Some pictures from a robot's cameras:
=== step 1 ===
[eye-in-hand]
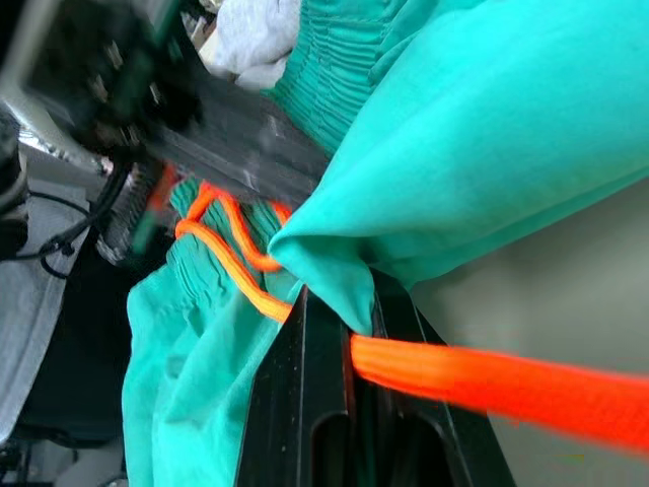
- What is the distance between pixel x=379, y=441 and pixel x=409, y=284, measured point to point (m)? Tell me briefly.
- As the crow flies, pixel x=379, y=441 to pixel x=409, y=284 is 0.045 m.
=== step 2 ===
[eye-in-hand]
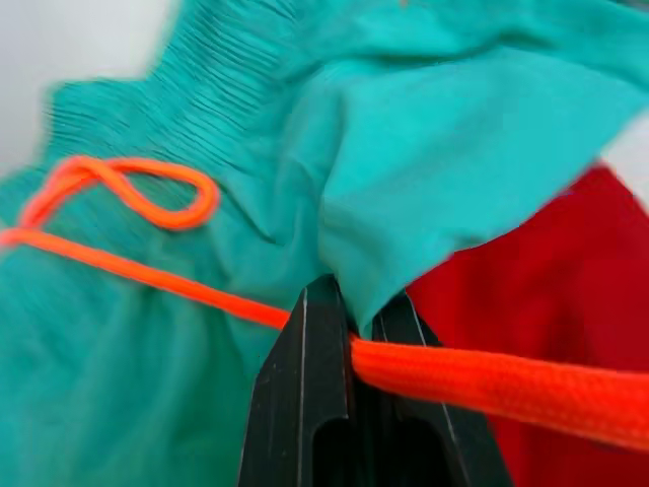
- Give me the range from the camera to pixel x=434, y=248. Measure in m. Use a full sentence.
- Relative to the camera, pixel x=434, y=248 sits at a depth of 0.076 m.
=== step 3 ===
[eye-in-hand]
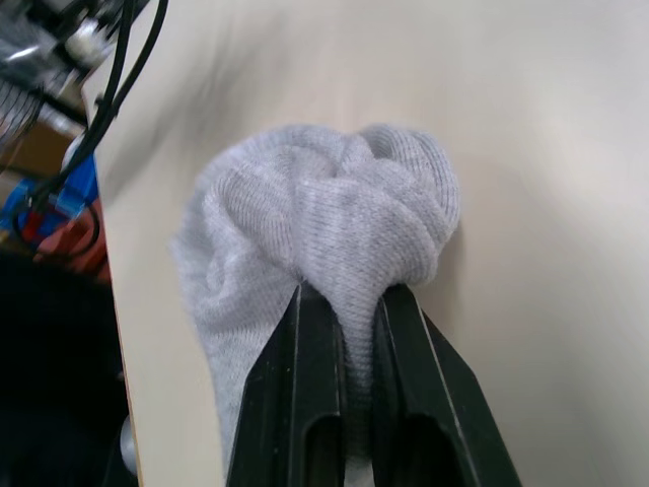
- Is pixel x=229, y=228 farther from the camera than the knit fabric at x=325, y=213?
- Yes
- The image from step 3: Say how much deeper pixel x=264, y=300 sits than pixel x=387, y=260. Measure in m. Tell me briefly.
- Depth-wise, pixel x=264, y=300 exceeds pixel x=387, y=260 by 0.028 m.
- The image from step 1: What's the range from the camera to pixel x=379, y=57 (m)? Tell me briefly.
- Pixel x=379, y=57 lies at roughly 0.104 m from the camera.
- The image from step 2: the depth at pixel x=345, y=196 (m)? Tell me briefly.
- By my estimate, pixel x=345, y=196 is 0.088 m from the camera.
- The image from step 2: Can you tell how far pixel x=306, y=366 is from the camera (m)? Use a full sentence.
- Relative to the camera, pixel x=306, y=366 sits at a depth of 0.062 m.
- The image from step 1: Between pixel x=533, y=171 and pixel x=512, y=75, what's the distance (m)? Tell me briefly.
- Between pixel x=533, y=171 and pixel x=512, y=75, the distance is 0.015 m.
